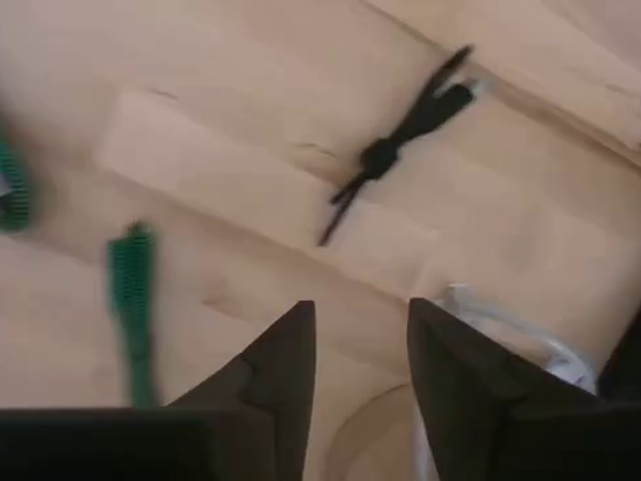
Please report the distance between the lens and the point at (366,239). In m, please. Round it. 0.26 m
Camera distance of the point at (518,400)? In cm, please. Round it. 6 cm
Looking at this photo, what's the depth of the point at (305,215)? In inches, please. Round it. 10 in
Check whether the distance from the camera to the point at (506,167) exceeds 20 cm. yes
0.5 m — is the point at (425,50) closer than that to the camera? yes
